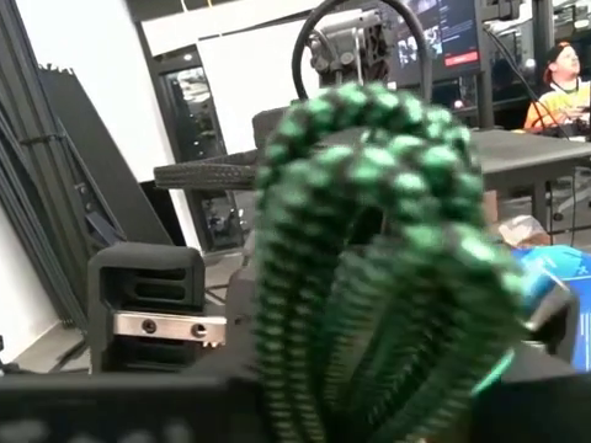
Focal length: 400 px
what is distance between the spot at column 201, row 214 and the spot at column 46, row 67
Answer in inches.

Approx. 58.9 inches

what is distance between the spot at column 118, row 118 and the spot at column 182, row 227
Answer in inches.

Approx. 39.5 inches

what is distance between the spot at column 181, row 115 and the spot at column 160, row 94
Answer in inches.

Approx. 9.3 inches

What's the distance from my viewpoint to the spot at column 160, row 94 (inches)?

Approx. 133.5 inches

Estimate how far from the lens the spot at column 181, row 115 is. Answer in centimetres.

Approx. 342.3 centimetres

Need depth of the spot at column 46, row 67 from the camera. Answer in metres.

Approx. 2.733 metres

